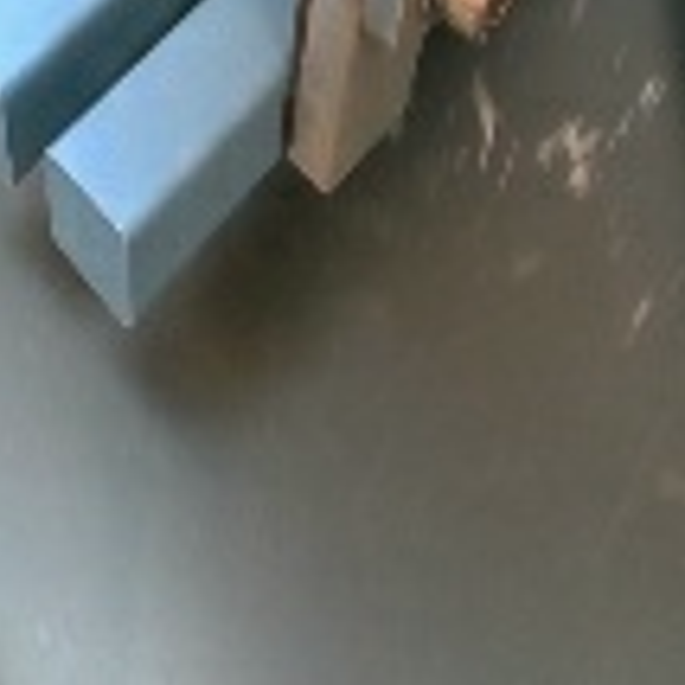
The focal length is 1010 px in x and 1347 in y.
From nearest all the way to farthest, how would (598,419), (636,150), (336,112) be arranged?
(336,112)
(598,419)
(636,150)

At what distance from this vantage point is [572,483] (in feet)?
0.49

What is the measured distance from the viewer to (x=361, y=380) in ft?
0.50

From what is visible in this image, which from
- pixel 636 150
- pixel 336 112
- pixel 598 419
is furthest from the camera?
pixel 636 150

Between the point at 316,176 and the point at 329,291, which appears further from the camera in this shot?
the point at 329,291

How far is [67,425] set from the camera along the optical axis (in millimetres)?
143

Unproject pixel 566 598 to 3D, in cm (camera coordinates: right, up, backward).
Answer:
(2.9, -2.5, -14.3)

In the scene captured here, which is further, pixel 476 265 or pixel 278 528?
pixel 476 265

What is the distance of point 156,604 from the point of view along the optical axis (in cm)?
13.5

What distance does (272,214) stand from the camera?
0.532 feet

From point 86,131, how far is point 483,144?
77mm

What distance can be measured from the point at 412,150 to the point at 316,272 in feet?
0.08

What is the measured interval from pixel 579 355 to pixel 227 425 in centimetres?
5.3

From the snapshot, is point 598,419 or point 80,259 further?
point 598,419

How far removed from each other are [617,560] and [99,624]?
0.230 ft

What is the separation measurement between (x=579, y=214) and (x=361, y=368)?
0.04 metres

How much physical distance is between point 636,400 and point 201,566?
0.07 metres

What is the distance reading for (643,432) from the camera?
0.508 feet

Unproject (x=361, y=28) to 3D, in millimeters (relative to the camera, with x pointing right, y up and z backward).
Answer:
(2, 27, -115)

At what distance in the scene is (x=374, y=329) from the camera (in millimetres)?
156

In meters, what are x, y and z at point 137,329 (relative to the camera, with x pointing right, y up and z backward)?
(-0.031, 0.001, -0.151)

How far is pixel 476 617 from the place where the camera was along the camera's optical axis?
0.14 metres

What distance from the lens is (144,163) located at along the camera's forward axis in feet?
0.39
